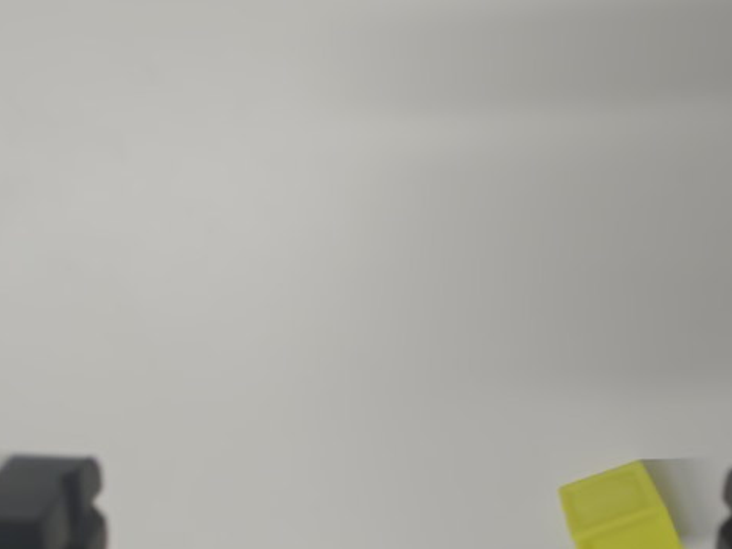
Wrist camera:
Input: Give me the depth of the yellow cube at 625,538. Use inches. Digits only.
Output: 16.8
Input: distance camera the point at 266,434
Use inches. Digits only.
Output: 19.4
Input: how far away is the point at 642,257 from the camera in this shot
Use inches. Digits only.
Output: 17.6
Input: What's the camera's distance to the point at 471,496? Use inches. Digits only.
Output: 19.2
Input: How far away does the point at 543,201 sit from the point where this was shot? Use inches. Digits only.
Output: 17.6
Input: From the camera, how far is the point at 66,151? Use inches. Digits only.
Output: 18.5
